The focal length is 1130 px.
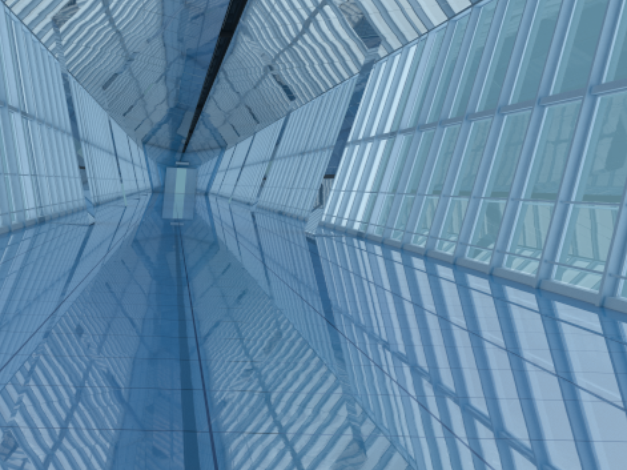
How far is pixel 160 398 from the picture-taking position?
18.8 feet

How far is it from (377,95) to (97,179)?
67.3 ft

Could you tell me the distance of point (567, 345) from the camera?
8496 millimetres

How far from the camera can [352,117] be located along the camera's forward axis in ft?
87.0

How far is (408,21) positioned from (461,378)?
16951 millimetres

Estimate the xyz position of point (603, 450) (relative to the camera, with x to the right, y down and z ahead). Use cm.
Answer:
(116, 81, 508)

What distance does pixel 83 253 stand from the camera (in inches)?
621

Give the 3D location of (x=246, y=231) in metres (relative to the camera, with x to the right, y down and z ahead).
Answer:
(-1.46, -0.13, 26.30)

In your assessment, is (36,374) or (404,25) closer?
(36,374)

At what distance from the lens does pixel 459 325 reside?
9420 millimetres

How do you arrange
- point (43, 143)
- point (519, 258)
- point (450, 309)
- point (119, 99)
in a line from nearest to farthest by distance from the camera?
point (450, 309), point (43, 143), point (519, 258), point (119, 99)

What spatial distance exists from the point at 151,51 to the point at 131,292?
55.2 ft

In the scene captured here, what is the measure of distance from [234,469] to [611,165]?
27426mm

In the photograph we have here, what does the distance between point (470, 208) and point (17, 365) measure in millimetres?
11878

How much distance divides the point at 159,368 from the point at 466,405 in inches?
66.3

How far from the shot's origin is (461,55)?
21.6 m

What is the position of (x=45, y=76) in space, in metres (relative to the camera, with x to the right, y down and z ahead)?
(-5.85, -3.30, 25.13)

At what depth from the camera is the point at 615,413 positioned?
594 cm

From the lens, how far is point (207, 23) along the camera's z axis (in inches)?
782

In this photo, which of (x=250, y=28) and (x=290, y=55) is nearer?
(x=250, y=28)

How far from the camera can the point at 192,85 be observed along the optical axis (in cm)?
3353

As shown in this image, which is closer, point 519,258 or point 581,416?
point 581,416

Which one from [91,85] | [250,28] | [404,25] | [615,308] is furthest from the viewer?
[91,85]
